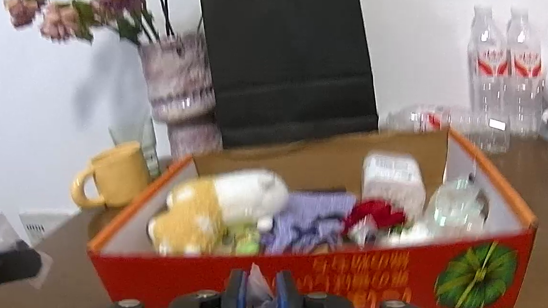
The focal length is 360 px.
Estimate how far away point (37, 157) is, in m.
0.96
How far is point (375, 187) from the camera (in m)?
0.34
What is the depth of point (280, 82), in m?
0.53
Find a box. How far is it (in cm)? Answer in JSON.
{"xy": [450, 278], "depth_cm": 19.9}
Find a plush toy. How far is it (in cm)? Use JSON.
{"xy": [202, 204], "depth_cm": 32.5}
